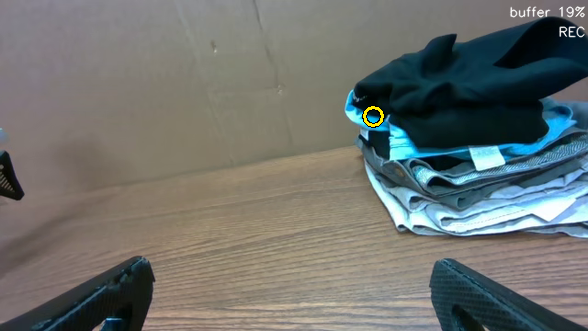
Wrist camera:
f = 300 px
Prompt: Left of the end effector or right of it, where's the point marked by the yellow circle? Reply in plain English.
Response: The answer is right.

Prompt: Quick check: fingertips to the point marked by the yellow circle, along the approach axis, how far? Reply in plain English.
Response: 0.341 m.

